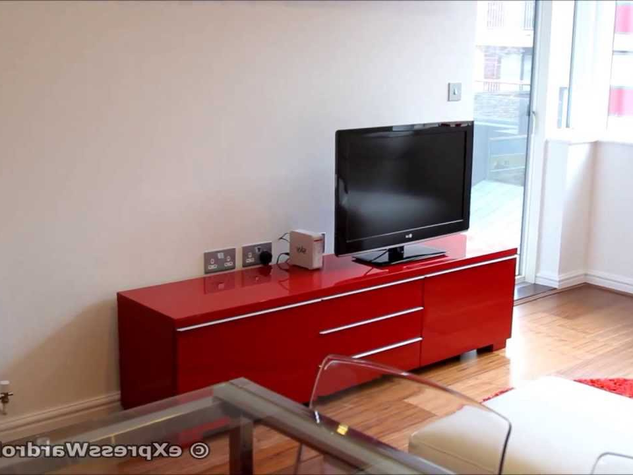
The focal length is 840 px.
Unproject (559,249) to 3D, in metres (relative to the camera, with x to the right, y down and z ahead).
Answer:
(1.46, 0.07, 5.00)

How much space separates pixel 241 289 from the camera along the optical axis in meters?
3.19

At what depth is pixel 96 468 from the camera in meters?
1.41

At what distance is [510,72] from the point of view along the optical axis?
190 inches

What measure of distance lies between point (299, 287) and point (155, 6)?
3.85ft

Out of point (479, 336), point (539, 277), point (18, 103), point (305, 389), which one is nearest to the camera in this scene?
point (18, 103)

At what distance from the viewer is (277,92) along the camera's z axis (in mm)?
3485

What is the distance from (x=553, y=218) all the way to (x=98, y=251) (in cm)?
296

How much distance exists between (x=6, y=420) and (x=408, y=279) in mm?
1671

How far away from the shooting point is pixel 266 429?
1.57m

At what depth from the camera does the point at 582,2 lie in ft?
16.5

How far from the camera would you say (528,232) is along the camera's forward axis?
5.13m

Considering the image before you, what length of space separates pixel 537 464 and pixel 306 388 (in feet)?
4.33

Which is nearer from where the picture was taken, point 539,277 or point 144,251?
point 144,251

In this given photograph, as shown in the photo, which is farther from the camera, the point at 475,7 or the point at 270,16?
the point at 475,7

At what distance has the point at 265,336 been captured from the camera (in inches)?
122

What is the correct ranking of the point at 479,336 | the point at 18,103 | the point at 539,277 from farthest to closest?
the point at 539,277
the point at 479,336
the point at 18,103

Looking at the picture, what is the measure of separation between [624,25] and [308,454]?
4.34 metres

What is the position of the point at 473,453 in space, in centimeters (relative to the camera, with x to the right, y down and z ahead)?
(30, 41, 157)

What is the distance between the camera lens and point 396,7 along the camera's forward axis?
3.88m

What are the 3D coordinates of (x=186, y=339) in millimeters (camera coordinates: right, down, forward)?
(-446, 351, 2874)

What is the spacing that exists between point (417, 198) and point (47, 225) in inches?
63.1

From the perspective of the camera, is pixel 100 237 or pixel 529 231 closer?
pixel 100 237
